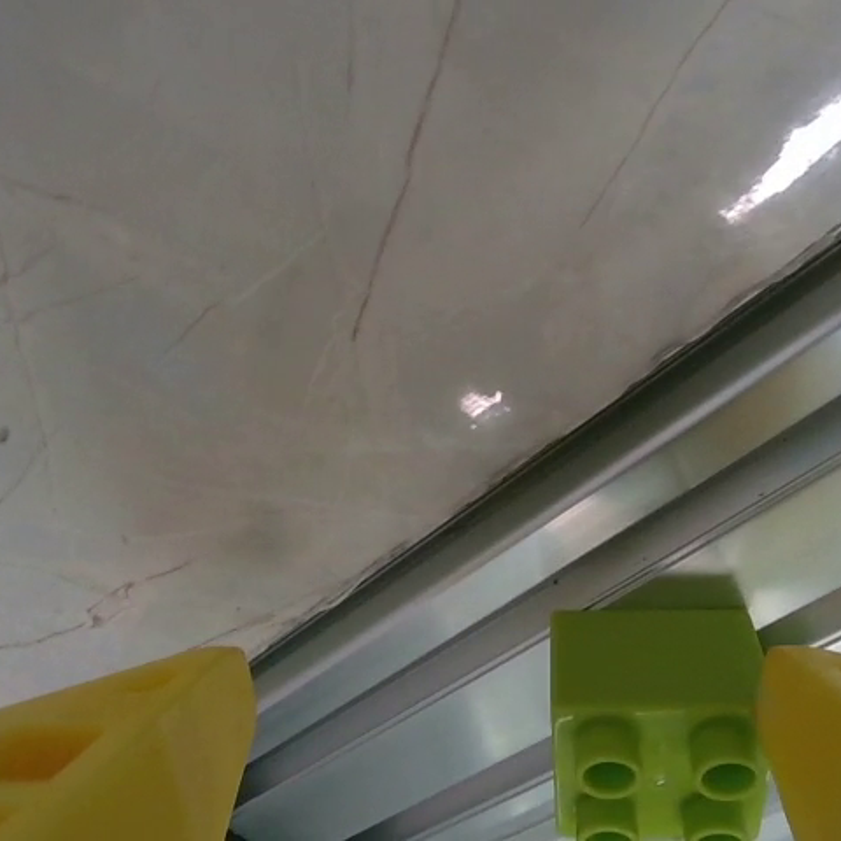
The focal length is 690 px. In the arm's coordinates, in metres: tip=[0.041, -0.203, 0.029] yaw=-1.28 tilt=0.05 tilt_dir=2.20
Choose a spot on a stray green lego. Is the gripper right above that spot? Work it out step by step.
Stray green lego: pixel (657, 719)
Spot straight below the gripper: (510, 595)
Gap right in the image ≈ 0.021 m
Gap up in the image ≈ -0.006 m
Image right, in the arm's axes = (cos(yaw), sin(yaw)) = (cos(-1.28), sin(-1.28)) = (0.287, -0.958)
Image up, in the arm's axes = (-sin(yaw), cos(yaw)) = (0.958, 0.287)
Move = gap right × image right + gap up × image up = 0.021 × (0.287, -0.958) + (-0.006) × (0.958, 0.287) = (0.000, -0.022) m
New position = tip + move = (0.041, -0.203) + (0.000, -0.022) = (0.041, -0.225) m
Length of the move = √(0.000² + (-0.022)²) = 0.022 m
Lined up (within 0.02 m)? 0.022 ≥ 0.02, so no
